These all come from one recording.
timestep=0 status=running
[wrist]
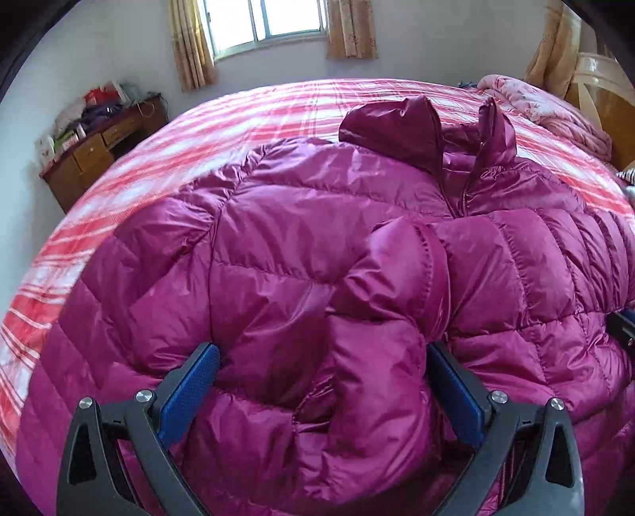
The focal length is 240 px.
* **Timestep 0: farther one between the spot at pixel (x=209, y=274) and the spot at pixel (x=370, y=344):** The spot at pixel (x=209, y=274)
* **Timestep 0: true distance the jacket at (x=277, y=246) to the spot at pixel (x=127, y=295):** 8.8 cm
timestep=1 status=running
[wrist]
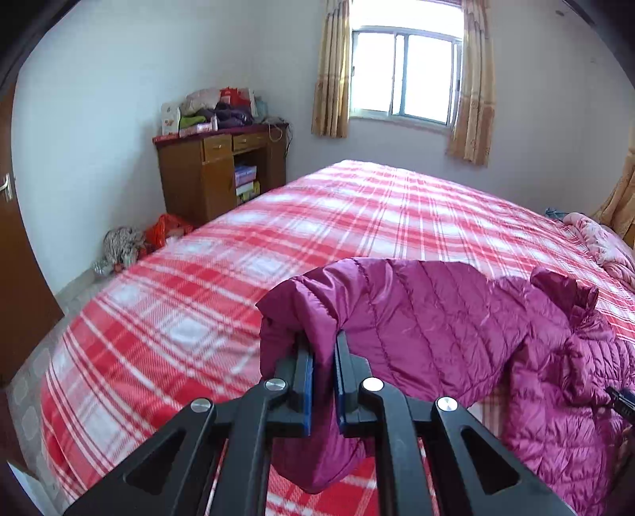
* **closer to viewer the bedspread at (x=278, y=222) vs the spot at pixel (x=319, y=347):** The spot at pixel (x=319, y=347)
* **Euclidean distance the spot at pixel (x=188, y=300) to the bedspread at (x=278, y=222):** 27.3 cm
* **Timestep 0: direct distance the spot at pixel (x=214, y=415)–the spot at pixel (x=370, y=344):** 7.1 cm
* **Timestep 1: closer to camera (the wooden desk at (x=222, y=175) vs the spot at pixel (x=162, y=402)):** The spot at pixel (x=162, y=402)
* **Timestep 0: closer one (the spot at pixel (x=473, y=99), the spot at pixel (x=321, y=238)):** The spot at pixel (x=321, y=238)
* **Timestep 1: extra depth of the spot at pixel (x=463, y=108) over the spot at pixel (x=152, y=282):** 101.8 cm
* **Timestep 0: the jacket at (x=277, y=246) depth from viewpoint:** 11.2 cm
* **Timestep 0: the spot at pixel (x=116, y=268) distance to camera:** 10.5 cm
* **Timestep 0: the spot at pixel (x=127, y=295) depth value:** 10.2 cm
